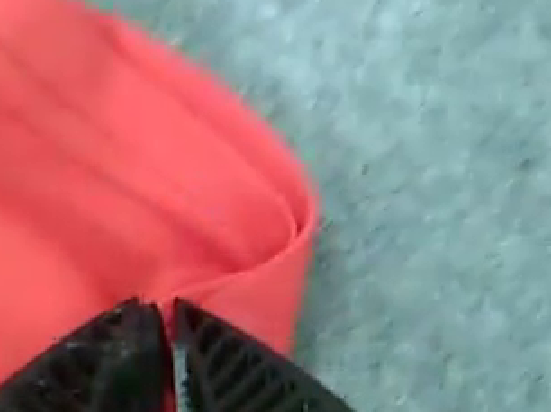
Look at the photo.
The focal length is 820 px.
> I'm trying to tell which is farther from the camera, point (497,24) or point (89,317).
point (497,24)
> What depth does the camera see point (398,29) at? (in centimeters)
16 cm
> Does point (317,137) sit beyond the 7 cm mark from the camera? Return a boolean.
true
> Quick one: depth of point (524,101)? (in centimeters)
17 cm
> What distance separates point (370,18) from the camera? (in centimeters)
15 cm
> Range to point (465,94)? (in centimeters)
16 cm
